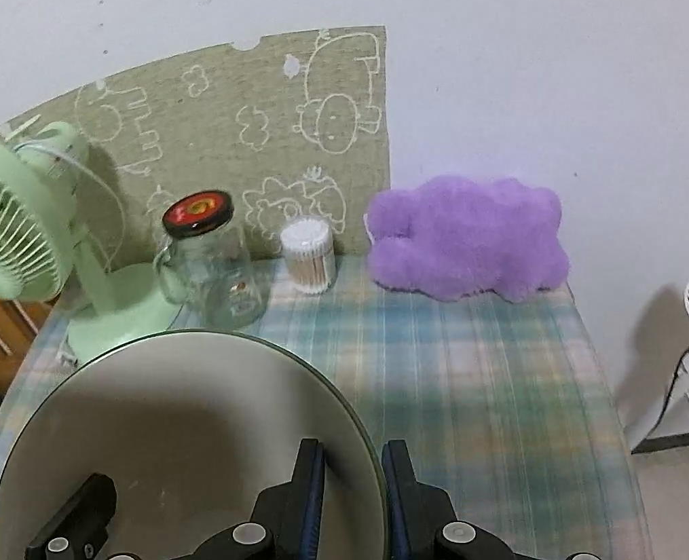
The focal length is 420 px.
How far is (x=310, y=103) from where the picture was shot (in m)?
0.42

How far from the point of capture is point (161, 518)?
134mm

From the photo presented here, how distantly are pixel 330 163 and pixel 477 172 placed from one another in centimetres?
16.6

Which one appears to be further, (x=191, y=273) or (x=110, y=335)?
(x=110, y=335)

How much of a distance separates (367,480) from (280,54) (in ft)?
1.34

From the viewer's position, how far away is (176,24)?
0.35 m

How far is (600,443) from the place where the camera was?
29.6cm

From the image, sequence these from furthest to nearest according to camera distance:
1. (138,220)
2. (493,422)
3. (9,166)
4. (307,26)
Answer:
(138,220) > (307,26) > (493,422) > (9,166)

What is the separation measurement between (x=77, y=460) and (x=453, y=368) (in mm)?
330

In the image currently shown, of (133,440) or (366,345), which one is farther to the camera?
(366,345)

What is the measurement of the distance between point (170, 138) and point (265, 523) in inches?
18.26

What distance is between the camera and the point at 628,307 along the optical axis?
0.56m

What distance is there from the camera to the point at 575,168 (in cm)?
43.5

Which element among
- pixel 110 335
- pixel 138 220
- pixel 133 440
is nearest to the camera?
pixel 133 440

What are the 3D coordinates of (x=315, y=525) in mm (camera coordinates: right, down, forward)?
(-7, 53, 79)

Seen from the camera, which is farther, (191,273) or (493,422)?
(191,273)

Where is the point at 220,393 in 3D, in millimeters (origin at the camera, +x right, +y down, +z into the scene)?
(-42, 37, 134)

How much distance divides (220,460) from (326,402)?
0.06m

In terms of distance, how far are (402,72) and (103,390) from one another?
390 millimetres

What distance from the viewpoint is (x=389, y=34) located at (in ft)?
1.19

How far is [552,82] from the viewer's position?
0.37m

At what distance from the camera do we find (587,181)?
0.44m

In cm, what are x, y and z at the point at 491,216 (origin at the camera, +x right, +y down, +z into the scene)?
(14.8, -6.8, 40.5)
